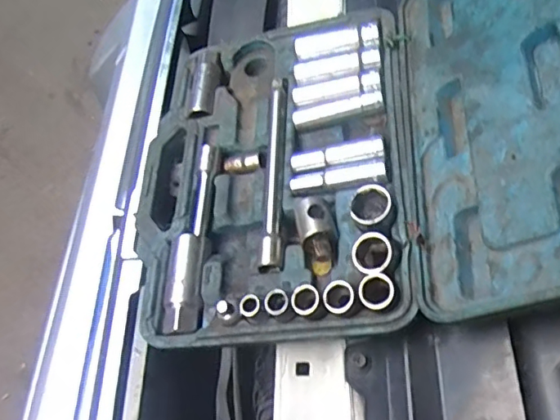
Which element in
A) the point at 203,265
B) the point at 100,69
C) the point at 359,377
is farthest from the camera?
the point at 100,69

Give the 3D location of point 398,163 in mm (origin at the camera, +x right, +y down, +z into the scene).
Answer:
(74, -29, 321)

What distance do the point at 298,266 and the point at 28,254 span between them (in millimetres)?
1214

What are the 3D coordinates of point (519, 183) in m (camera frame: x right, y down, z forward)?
(0.121, -0.013, 0.254)

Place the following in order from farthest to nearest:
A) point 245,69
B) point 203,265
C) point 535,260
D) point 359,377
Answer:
1. point 245,69
2. point 203,265
3. point 359,377
4. point 535,260

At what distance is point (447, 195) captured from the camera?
294mm

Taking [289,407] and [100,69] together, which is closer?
[289,407]

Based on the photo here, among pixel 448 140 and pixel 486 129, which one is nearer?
pixel 486 129

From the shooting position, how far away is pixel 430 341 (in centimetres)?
29.7

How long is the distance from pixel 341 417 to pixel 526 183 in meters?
0.169

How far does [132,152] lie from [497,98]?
32.9 cm

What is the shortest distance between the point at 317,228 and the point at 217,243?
0.274 ft

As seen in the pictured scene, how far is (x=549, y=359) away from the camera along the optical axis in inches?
10.51

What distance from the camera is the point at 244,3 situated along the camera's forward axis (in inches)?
21.02

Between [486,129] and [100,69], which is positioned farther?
[100,69]

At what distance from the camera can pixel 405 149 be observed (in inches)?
12.71

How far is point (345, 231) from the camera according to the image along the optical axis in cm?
31.5

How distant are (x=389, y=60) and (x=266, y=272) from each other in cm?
17.0

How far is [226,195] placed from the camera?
1.190ft

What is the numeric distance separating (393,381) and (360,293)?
58 millimetres

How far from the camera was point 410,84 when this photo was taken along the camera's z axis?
338mm

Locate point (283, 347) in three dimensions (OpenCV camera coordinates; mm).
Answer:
(2, 87, 328)

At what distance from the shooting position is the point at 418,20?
0.362 meters
